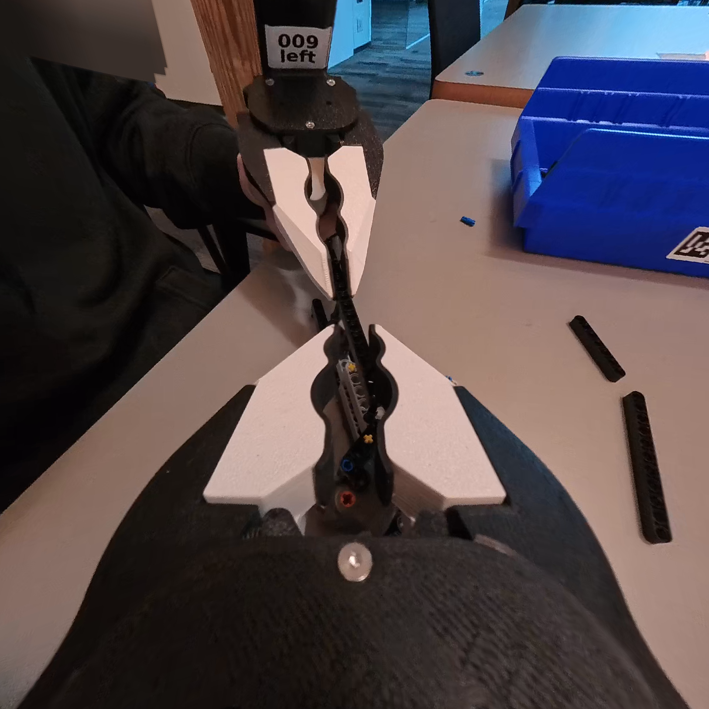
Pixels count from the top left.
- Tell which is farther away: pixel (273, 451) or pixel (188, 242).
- Pixel (188, 242), by depth.
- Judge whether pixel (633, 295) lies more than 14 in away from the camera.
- No
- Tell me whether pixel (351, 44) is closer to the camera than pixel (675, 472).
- No
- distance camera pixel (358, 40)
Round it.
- Approximately 154 in.
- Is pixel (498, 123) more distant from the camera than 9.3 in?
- Yes
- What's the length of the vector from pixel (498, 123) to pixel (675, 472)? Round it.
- About 22 in, straight-line.
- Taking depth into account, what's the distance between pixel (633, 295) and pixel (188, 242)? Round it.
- About 69 in.
